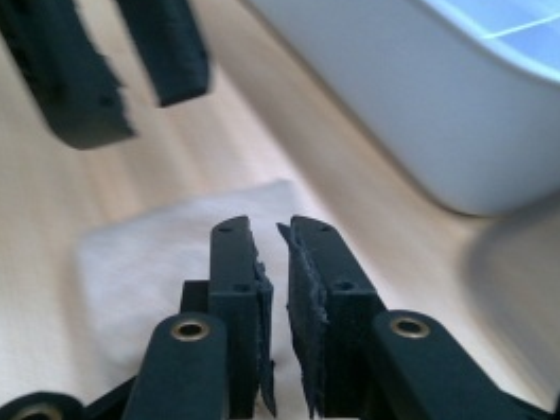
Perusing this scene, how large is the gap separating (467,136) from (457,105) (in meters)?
0.013

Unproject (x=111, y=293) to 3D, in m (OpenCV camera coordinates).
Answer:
(-0.060, 0.030, 0.159)

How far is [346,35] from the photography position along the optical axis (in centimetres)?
22.5

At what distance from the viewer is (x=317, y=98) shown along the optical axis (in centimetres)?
25.9

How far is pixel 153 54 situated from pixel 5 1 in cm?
5.2

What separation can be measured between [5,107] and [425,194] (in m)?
0.217

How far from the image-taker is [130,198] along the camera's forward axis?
0.204 m

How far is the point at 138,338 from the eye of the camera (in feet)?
0.493

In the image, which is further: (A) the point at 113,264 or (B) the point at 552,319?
(B) the point at 552,319

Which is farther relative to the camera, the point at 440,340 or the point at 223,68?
the point at 223,68

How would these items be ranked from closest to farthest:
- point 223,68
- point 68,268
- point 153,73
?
1. point 153,73
2. point 68,268
3. point 223,68

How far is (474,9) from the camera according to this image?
0.821ft

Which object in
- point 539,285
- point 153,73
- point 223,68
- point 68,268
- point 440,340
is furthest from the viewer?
point 223,68

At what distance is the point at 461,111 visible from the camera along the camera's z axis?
0.183m

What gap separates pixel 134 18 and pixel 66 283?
10.4 centimetres

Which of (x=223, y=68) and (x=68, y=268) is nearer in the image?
(x=68, y=268)

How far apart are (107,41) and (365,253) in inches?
7.74

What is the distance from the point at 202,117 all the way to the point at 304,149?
0.056 meters

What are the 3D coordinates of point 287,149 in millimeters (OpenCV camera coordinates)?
(3, -30, 235)

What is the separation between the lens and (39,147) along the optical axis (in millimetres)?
215

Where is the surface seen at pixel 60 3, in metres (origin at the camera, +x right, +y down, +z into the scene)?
(-0.050, -0.047, 0.100)

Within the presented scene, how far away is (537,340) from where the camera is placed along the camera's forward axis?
0.188 m

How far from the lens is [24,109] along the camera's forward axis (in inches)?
9.03
